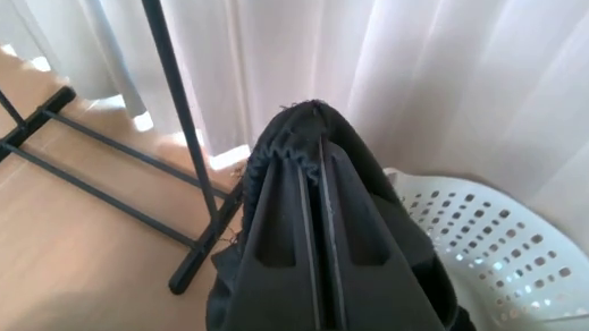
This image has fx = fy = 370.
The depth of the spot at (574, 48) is 0.480 m.
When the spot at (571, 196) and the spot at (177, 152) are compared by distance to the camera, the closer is the spot at (571, 196).
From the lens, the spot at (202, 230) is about 1.007 m away.
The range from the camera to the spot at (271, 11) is 0.660 m.
